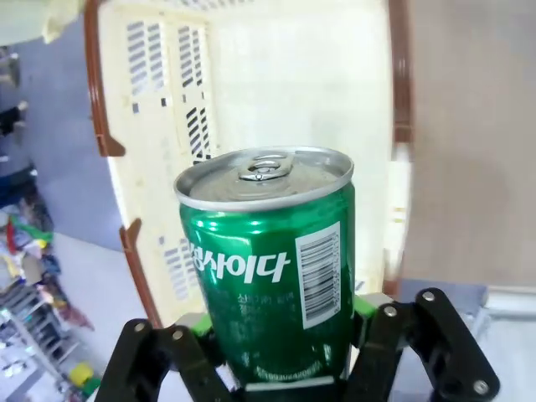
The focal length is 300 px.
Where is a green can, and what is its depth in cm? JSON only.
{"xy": [266, 213], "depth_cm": 8.2}
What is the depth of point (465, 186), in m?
0.327
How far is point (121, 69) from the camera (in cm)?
24.3
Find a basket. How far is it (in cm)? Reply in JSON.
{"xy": [198, 79], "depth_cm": 36.5}
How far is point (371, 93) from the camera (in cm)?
32.7
